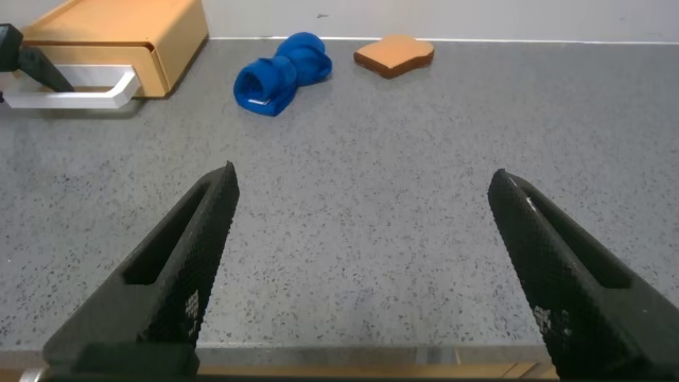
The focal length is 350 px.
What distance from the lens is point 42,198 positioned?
0.347m

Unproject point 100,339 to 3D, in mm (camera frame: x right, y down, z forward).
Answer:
(-43, 26, 63)

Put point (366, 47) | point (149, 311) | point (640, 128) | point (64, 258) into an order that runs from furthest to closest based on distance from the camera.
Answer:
point (366, 47) > point (640, 128) > point (64, 258) > point (149, 311)

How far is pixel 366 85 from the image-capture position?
0.514 metres

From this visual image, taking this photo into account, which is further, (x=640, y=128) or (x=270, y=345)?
(x=640, y=128)

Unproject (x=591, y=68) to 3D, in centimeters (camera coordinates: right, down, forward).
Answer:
(42.0, -20.9, 56.2)

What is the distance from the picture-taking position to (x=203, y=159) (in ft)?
1.285

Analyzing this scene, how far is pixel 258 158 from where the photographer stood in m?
0.394

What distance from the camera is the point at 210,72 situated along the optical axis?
54.0 centimetres

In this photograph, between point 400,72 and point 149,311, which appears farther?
point 400,72

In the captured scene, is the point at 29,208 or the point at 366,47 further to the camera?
the point at 366,47

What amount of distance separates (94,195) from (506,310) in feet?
1.315

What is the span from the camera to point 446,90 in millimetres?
505

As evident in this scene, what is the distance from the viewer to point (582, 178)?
375 mm

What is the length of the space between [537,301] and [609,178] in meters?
0.377

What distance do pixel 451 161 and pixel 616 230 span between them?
168 millimetres

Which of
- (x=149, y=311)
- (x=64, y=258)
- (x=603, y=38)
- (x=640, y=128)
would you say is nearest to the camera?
(x=149, y=311)

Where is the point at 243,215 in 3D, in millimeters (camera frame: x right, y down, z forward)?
(-90, 20, 333)

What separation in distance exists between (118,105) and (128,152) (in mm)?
72

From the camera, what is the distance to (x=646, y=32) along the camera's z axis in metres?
0.626

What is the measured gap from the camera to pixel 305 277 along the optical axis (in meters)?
0.287

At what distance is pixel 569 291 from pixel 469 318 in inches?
7.98

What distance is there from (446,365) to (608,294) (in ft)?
0.715
